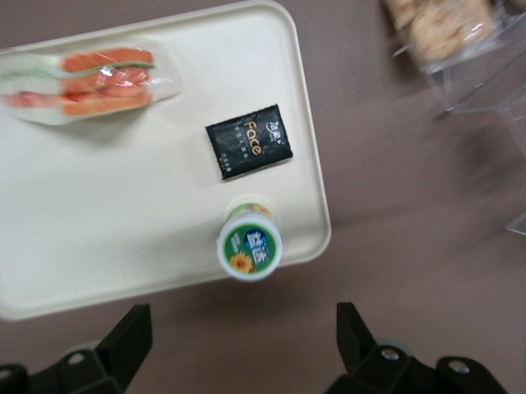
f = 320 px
Which way and how far, horizontally and vertically, to line the fingers up with the tray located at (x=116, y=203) (centimetres)?
Left by 15.0 cm, up by 2.4 cm
how far from the black packet are the gripper tips right now
[centimetres]
18.1 cm
Along the approach axis, how far is the tray ahead of the jaws (centimetres)?
18.2 cm
